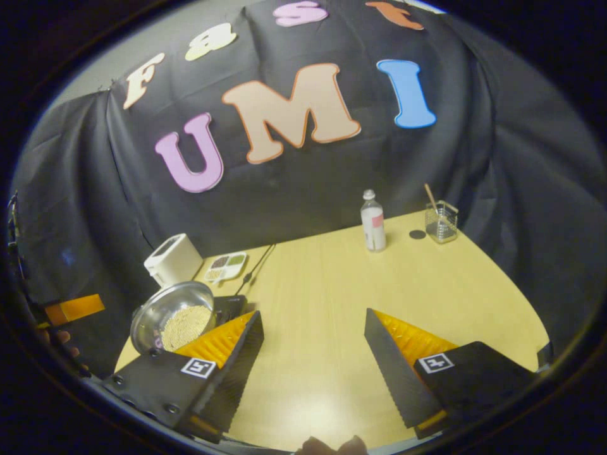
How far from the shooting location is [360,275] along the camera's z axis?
50.5 centimetres

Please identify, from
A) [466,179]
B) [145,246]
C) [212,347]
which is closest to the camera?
[212,347]

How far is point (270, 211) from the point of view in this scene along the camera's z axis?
0.708 meters

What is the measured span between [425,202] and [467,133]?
0.368 metres

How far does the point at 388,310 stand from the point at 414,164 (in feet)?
1.738

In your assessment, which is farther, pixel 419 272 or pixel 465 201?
pixel 465 201

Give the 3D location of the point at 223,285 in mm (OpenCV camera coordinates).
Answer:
(-266, 217, 608)

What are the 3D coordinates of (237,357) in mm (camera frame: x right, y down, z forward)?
(-36, 78, 82)

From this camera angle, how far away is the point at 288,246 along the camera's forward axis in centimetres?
73.3

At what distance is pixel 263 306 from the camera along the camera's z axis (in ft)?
1.623

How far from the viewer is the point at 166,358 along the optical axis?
0.200 feet

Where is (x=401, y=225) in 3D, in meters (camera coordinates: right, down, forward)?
(0.342, -0.008, 0.648)

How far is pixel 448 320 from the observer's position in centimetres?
29.2

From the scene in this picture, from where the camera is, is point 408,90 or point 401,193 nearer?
point 408,90

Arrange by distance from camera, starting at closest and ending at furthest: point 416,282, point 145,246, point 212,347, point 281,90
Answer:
point 212,347 → point 416,282 → point 281,90 → point 145,246

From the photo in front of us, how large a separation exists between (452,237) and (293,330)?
521mm

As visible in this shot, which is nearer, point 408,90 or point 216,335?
point 216,335

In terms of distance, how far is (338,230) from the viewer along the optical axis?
736mm

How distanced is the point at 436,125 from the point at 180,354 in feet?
2.658

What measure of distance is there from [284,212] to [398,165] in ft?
1.419

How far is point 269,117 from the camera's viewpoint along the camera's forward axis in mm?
536

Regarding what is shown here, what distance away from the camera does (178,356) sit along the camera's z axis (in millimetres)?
66

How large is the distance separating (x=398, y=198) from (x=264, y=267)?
54.2 cm
